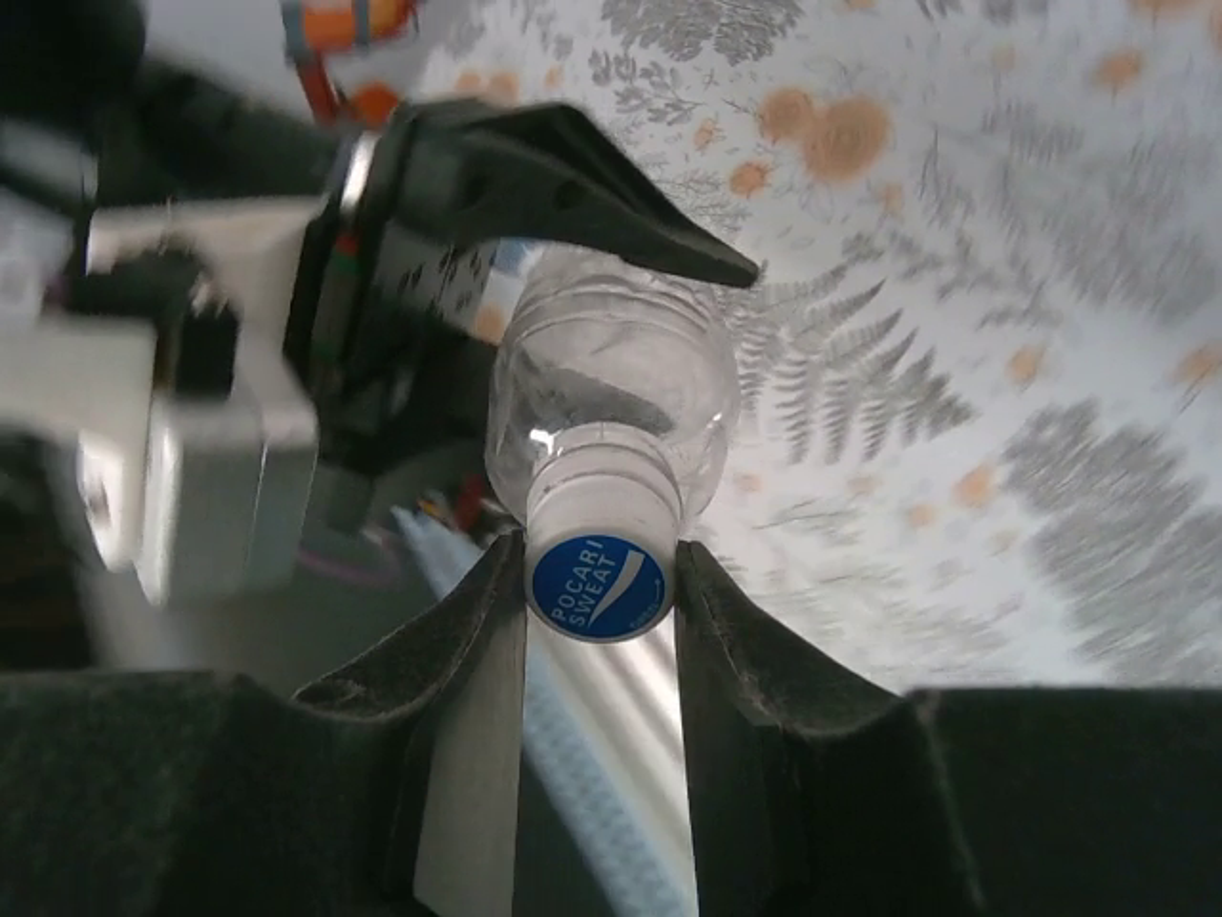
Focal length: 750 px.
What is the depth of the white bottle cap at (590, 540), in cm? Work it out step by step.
Actual span ≈ 2.7 cm
Endpoints: (528, 538), (677, 544)
Span in the image = √((677 - 528)² + (544 - 538)²) = 149 px
Distance from the camera = focal length × actual span / span in the image = 750 × 2.7 / 149 = 13.6 cm
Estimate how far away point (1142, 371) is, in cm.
30.6
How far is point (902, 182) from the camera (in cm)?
37.3
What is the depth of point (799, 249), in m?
0.40
